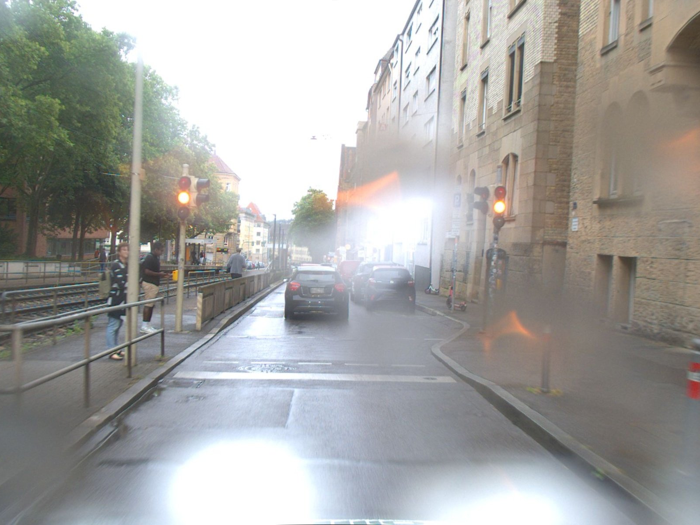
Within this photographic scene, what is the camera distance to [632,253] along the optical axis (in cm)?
1510

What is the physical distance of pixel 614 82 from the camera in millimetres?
15790

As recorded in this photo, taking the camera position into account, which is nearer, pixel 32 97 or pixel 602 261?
pixel 602 261

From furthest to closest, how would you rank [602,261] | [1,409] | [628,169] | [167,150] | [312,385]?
[167,150], [602,261], [628,169], [312,385], [1,409]

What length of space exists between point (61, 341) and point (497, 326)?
8892mm

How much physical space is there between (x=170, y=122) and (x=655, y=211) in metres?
56.1

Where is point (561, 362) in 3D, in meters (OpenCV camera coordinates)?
(2.88, 1.31, 9.74)

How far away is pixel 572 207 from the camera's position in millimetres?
17850

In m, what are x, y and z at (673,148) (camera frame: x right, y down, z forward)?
(5.95, -2.00, 13.15)

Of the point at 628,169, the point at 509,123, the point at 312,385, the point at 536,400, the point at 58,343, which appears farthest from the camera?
the point at 509,123

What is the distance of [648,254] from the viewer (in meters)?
13.8

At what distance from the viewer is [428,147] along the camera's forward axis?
4009cm

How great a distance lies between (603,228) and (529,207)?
17.7 ft

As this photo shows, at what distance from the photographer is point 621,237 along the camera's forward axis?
15.1 metres

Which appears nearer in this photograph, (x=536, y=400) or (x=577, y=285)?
(x=536, y=400)

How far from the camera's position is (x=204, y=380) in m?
8.29

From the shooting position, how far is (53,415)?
5.79 meters

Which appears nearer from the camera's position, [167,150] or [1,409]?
[1,409]

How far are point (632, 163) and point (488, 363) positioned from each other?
7.48m

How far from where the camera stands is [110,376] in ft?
25.7

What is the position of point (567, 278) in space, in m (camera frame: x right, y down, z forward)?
(5.48, 0.37, 17.93)

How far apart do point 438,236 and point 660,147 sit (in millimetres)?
23263

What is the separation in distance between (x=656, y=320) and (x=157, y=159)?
49.7 m
